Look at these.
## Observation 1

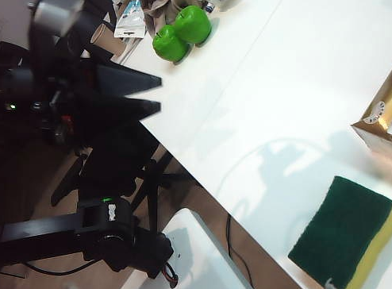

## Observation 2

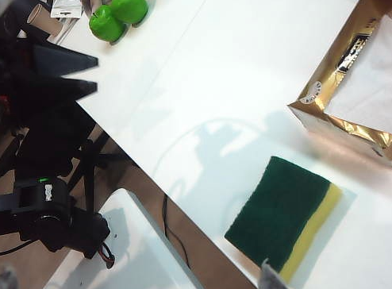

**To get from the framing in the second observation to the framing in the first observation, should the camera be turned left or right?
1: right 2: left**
2

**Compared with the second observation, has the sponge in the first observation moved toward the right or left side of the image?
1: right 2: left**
1

